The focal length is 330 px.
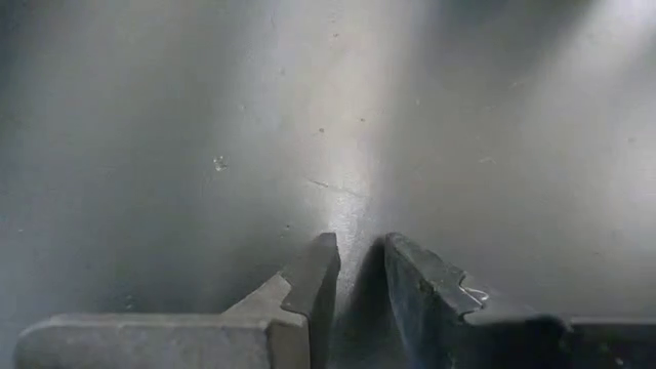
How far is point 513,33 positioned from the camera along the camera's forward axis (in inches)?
5.32

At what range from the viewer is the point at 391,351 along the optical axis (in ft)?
0.349

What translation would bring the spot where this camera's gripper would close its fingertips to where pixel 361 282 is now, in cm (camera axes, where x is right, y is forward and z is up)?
(0.0, -0.2, -1.2)

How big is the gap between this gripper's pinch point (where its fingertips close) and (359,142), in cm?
3.5

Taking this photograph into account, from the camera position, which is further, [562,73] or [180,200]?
[562,73]

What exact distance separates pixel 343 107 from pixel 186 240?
68mm

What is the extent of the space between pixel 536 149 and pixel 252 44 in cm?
11.3

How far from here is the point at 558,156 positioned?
128mm

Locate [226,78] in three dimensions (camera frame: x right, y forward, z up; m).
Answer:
(-0.036, 0.112, 0.037)

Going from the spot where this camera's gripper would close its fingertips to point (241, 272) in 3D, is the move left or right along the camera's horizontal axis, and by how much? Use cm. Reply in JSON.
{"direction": "left", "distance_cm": 3.8}

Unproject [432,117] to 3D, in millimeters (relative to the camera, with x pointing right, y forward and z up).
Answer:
(37, 122, 26)

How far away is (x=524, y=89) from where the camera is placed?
13.1 centimetres

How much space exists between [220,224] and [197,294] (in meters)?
0.022

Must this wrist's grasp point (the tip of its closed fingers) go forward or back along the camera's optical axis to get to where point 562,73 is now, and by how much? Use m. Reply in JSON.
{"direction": "forward", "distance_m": 0.026}

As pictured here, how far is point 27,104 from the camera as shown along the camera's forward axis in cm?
10.1

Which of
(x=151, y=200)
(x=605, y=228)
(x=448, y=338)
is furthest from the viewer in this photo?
(x=605, y=228)

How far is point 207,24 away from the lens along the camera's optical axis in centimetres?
11.5

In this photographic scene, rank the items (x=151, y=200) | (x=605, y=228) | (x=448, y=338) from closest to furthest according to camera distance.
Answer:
(x=448, y=338) < (x=151, y=200) < (x=605, y=228)

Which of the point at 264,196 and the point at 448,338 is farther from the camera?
the point at 264,196

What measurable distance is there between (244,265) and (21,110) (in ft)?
0.272

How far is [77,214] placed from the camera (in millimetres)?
97

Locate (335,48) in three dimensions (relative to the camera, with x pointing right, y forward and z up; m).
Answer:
(0.002, 0.121, 0.051)

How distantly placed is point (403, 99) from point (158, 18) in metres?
0.090

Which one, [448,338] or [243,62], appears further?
[243,62]

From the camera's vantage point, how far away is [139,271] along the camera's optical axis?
0.098m

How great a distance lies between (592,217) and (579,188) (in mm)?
12

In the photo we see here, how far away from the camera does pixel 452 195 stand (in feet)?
0.386
